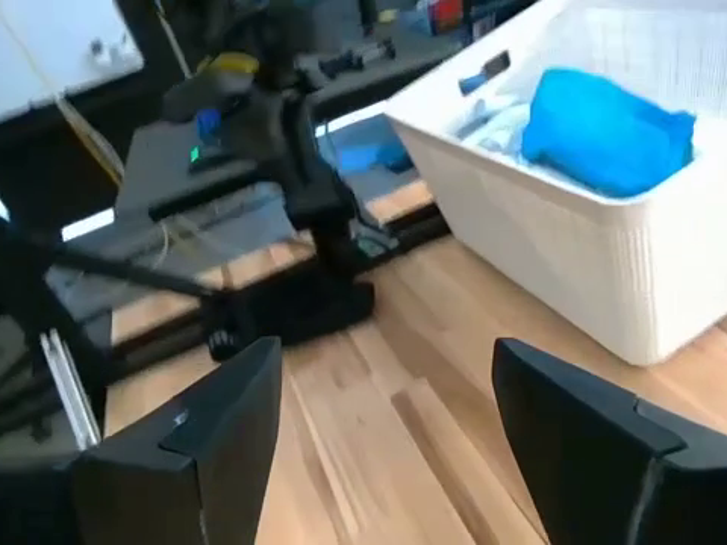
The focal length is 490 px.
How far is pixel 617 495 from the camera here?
0.067 m

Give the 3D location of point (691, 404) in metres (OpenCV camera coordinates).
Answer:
(0.284, 0.115, 0.431)

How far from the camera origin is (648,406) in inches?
2.98

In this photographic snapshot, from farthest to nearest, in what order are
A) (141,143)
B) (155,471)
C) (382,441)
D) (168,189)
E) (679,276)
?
1. (141,143)
2. (168,189)
3. (382,441)
4. (679,276)
5. (155,471)

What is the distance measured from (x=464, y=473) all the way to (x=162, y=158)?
1.131 metres

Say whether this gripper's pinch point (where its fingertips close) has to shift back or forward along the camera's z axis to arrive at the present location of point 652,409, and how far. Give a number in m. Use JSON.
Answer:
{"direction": "back", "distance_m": 0.035}

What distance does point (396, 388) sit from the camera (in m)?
0.534

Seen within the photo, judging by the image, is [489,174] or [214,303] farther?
[214,303]

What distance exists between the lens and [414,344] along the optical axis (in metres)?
0.580

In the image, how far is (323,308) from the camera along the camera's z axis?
2.075 feet

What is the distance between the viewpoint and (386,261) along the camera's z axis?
731 millimetres

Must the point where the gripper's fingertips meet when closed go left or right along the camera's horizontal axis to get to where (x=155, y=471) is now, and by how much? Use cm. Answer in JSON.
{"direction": "left", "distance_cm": 2.8}

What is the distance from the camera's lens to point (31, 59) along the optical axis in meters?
3.067

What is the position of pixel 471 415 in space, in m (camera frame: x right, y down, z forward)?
(0.105, 0.139, 0.481)

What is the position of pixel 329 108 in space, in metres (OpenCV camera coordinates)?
(-0.072, -0.343, 1.029)

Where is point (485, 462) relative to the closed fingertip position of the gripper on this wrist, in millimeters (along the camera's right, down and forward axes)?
(100, 150, 329)

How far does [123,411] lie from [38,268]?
0.205m

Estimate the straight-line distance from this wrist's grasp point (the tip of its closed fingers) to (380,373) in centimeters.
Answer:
45.9

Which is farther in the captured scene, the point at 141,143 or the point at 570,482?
the point at 141,143

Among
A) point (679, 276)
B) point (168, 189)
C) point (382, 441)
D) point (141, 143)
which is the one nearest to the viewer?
point (679, 276)

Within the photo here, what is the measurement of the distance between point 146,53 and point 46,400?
3.338 metres

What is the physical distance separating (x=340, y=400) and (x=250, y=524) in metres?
0.469

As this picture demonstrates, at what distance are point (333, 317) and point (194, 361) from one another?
0.685 ft

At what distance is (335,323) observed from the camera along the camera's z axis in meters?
0.621

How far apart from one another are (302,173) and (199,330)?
275 millimetres

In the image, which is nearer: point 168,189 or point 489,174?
point 489,174

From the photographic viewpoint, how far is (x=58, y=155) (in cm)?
339.7
